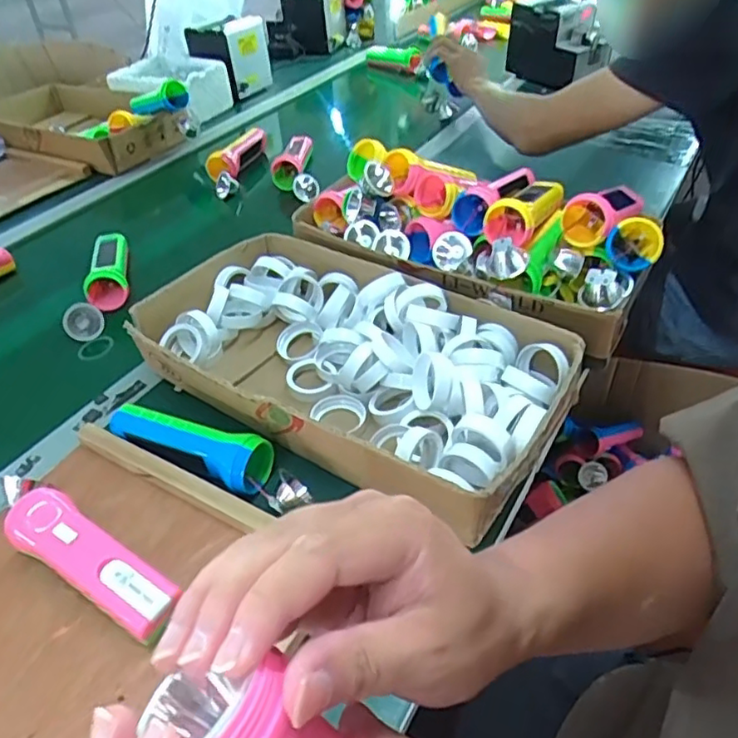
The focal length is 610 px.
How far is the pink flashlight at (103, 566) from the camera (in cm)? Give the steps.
Endpoints: (13, 503), (167, 620)
Physical size ≈ 14.9 cm
Size in the image = √((167 - 13)² + (620 - 503)²) = 193 px
Distance from the camera = focal length · physical size / size in the image = 610 · 14.9 / 193 = 47.1 cm
